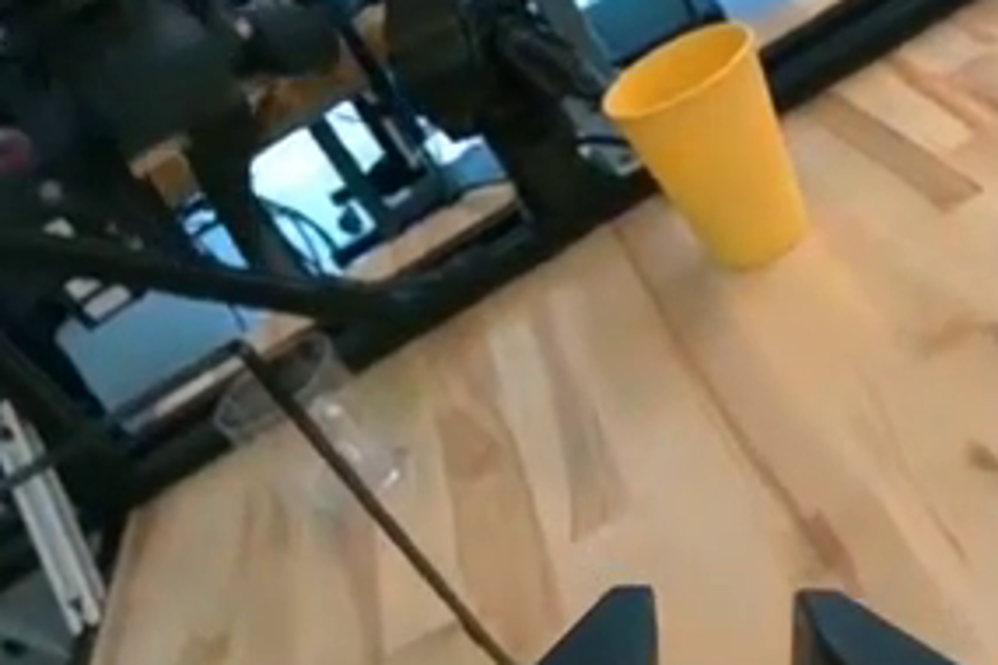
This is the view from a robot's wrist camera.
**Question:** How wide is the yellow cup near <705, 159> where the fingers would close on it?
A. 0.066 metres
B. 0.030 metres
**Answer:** A

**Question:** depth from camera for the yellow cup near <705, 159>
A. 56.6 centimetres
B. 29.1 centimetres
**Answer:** A

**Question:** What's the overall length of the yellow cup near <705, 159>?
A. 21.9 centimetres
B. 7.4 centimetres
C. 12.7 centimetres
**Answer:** C

